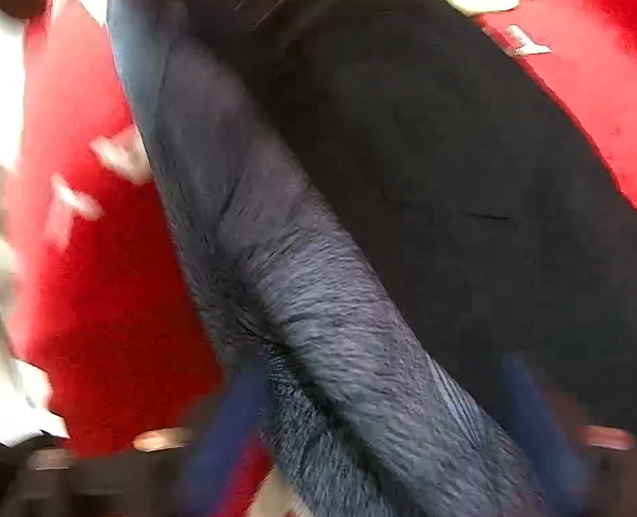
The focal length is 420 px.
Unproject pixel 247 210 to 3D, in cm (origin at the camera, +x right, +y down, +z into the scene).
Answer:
(-2.4, -1.6, 13.7)

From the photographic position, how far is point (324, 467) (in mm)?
115

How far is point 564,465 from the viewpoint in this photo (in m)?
0.062

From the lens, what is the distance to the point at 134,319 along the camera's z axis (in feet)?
0.551

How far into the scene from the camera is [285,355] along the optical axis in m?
0.125

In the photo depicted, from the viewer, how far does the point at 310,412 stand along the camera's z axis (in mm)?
119

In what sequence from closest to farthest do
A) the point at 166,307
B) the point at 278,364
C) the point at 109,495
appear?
the point at 109,495
the point at 278,364
the point at 166,307

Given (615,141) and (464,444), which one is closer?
(464,444)

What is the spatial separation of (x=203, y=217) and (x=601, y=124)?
257 mm

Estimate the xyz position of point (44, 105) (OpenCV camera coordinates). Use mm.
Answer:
(-184, -95, 214)

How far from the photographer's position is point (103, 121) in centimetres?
20.3

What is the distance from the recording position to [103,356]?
16.4 centimetres

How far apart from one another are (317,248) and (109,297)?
107 mm

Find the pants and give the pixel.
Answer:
(462, 194)

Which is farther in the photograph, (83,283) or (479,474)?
(83,283)

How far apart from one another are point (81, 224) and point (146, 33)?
97mm

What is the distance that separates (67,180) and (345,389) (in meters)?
0.185

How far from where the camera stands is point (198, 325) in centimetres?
16.4
